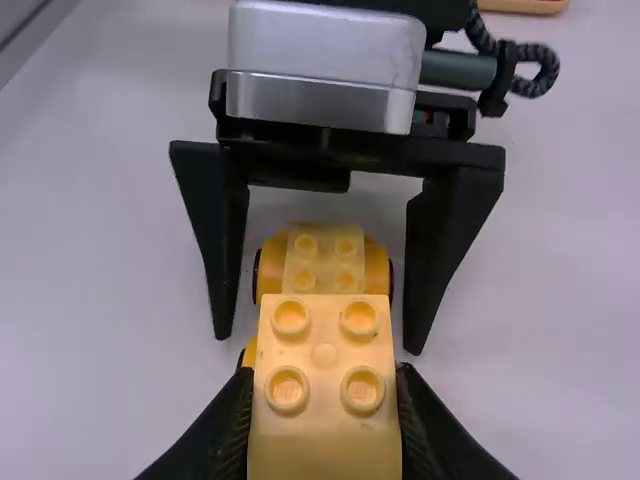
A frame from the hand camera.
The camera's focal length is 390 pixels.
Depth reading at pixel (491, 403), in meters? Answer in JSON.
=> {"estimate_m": 0.166}
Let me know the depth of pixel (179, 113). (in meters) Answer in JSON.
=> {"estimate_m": 0.268}
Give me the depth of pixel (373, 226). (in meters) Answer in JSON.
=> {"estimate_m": 0.219}
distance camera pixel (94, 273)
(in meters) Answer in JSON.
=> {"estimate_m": 0.194}
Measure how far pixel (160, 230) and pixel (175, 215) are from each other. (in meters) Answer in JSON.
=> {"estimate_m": 0.012}
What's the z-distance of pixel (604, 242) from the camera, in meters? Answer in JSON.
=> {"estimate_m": 0.219}
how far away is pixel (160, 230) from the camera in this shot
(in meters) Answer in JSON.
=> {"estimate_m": 0.211}
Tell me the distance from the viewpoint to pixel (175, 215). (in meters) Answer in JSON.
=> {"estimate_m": 0.217}
